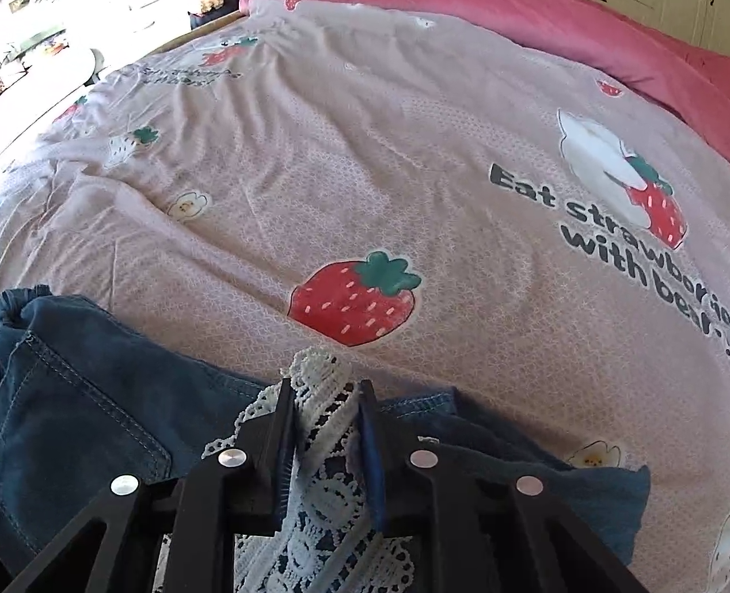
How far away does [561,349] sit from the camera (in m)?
0.164

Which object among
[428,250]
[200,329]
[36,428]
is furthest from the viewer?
[428,250]

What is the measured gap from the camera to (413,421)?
128 millimetres

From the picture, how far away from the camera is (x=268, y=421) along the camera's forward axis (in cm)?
8.9

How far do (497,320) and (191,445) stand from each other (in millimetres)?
157

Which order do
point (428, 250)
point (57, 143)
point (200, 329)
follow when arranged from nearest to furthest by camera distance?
point (200, 329)
point (428, 250)
point (57, 143)

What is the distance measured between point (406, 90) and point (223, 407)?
1.058 ft

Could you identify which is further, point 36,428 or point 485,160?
point 485,160

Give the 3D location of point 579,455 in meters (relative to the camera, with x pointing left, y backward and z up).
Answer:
(-0.102, -0.129, -0.072)

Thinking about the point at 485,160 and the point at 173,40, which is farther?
the point at 173,40

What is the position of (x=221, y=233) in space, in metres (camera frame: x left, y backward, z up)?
(0.094, -0.217, 0.042)

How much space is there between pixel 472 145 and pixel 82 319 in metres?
0.288

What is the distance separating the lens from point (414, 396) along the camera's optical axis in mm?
146

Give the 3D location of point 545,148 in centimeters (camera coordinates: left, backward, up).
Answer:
(-15.7, -25.4, 12.5)

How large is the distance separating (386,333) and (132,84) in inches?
22.57

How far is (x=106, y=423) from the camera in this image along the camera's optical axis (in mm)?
118

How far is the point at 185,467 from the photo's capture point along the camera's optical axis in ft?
0.391

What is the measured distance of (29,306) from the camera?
0.124 metres

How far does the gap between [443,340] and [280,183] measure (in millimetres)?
158

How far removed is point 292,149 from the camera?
26.2cm

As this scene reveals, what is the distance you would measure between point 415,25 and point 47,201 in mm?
558

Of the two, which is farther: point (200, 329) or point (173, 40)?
point (173, 40)

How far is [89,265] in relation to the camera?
0.202 metres
